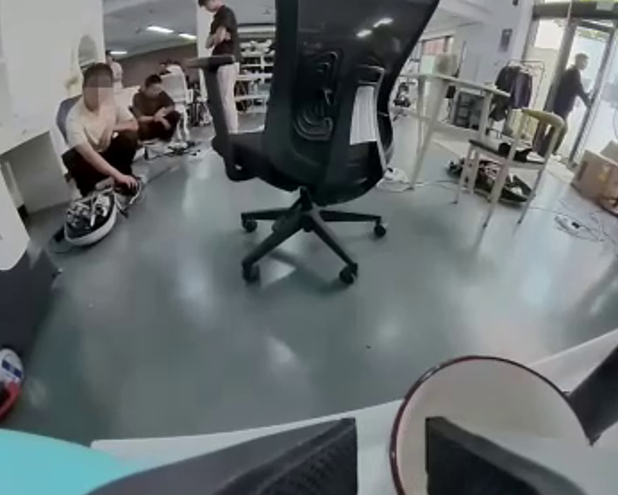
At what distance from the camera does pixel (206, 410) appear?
Somewhere near 27 inches.

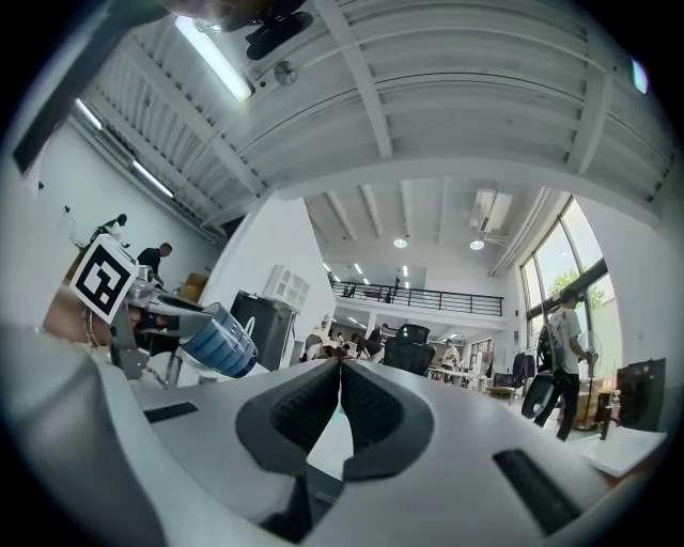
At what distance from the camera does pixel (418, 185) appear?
Somewhere near 188 inches.

